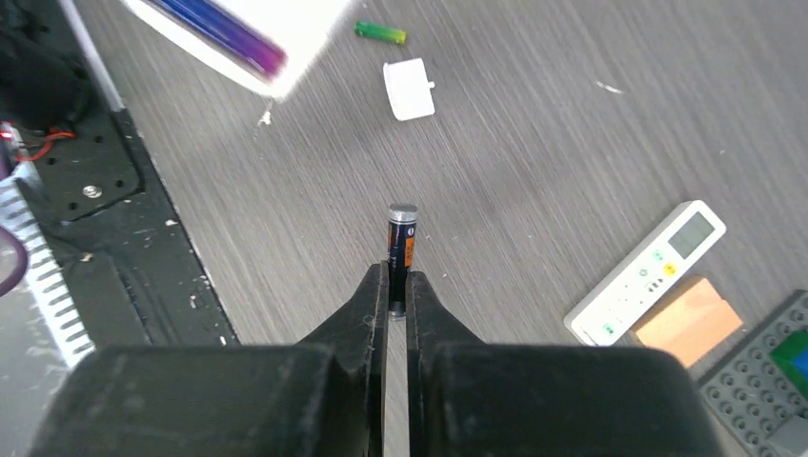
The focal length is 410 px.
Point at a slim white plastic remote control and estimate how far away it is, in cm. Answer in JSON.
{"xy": [691, 228], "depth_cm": 33.0}
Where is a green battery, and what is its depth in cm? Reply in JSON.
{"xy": [366, 29], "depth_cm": 34.1}
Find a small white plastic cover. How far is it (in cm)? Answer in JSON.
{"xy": [408, 85], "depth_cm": 34.6}
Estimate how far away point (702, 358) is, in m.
0.338
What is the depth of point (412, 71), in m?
0.346
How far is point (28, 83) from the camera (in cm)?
27.7
